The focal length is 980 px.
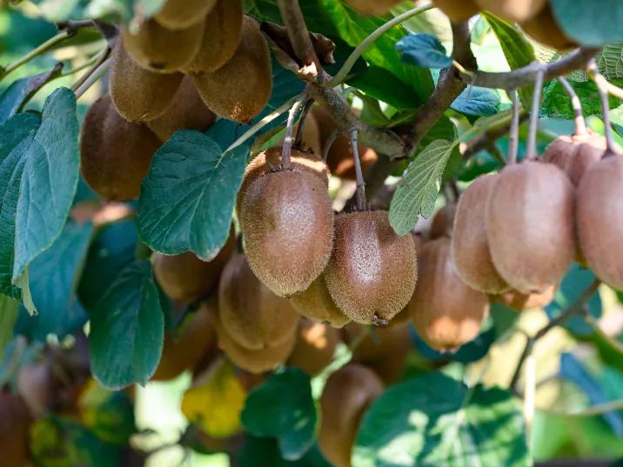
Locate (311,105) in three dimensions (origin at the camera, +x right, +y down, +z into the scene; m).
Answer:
(0.00, -0.09, 0.73)

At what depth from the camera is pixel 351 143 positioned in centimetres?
70

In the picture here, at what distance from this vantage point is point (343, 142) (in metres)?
0.90

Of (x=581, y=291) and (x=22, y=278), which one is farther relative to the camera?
(x=581, y=291)

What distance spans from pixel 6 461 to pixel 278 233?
0.70 meters

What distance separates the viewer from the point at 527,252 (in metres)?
0.49

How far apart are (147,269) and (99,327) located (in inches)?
2.7

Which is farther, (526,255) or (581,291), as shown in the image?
(581,291)

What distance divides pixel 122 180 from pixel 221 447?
0.63 meters

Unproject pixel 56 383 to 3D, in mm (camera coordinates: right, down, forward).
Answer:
(-342, 203, 1344)

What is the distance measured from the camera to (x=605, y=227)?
1.58ft

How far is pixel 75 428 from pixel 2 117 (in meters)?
0.47

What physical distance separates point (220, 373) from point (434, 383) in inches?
11.1

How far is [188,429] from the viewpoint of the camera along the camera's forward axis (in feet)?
4.44

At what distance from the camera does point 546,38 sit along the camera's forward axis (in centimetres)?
51

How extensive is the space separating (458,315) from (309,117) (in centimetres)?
21

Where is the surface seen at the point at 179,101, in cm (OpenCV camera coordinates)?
(-10, -10, 77)

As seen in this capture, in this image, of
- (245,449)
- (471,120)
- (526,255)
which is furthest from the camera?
(245,449)

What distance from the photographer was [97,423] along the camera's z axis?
1282mm

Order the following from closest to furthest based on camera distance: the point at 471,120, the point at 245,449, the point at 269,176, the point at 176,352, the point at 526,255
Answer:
1. the point at 526,255
2. the point at 269,176
3. the point at 471,120
4. the point at 176,352
5. the point at 245,449

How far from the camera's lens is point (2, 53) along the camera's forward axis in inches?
66.1

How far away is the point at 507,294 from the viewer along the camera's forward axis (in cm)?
78
